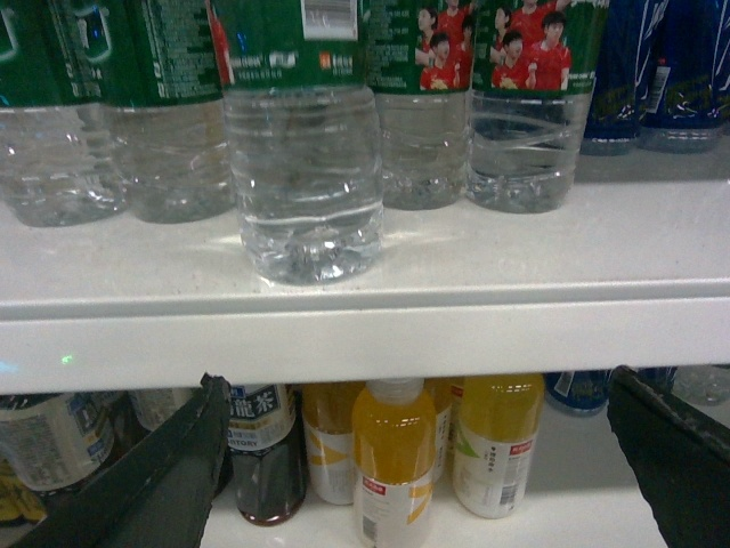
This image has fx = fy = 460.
the spot at (347, 518) depth (from camera) (cm): 40.8
estimated depth of the white shelf at (456, 331) (cm): 20.0
the spot at (671, 112) range from camera (cm): 37.6
estimated depth of the spot at (667, 135) (cm): 38.2
greater camera distance (the spot at (173, 510), the spot at (538, 45)): spot at (538, 45)
camera-to-spot at (103, 445) distance (cm): 34.7
